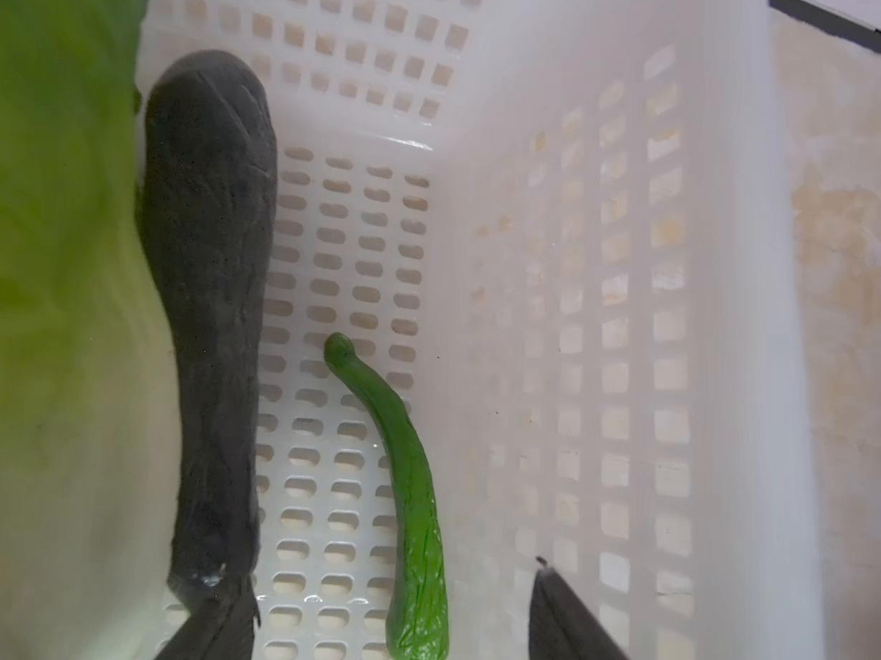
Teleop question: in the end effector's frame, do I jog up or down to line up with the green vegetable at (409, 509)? Down
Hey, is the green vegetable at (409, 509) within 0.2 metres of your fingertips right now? Yes
